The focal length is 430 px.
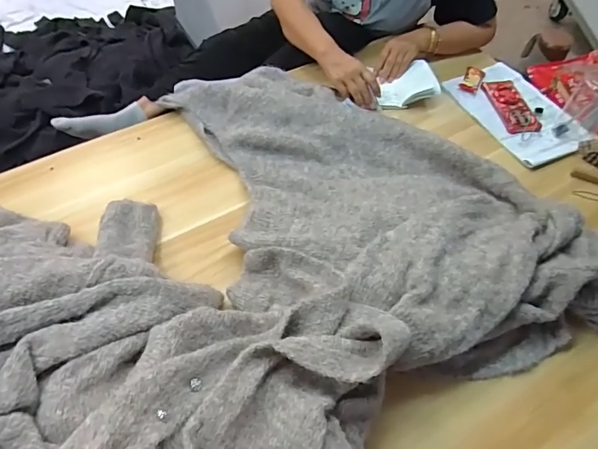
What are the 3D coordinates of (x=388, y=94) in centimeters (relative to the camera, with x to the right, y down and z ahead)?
(20.4, -30.0, 100.9)

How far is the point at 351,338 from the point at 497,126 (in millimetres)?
672

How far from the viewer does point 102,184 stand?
2.754ft

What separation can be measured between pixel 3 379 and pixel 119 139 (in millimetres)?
566

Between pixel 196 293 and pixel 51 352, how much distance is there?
0.21 meters

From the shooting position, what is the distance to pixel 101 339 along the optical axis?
51.3 centimetres

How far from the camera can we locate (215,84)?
925mm

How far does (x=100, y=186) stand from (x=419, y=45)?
2.669ft

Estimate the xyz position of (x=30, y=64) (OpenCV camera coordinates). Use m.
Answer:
(-1.168, -0.697, 1.782)

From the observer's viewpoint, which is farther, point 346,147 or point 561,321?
point 346,147

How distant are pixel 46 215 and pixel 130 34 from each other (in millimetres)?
1556

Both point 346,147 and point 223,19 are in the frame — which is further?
point 223,19

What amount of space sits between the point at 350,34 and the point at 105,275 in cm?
89.3

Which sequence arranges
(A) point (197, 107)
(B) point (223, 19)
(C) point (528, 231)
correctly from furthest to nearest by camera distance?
(B) point (223, 19), (A) point (197, 107), (C) point (528, 231)

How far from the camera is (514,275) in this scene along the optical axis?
2.205 feet

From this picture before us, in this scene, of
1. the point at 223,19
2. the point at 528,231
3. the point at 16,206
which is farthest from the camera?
the point at 223,19

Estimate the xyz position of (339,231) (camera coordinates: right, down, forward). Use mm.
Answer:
(67, 12, 734)

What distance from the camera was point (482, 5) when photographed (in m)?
1.08

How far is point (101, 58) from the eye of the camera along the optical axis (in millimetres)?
1844

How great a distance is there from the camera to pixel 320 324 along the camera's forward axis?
0.59 metres

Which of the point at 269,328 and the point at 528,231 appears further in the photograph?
the point at 528,231

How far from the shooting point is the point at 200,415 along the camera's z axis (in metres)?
0.47

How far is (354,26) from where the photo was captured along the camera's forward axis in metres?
1.12
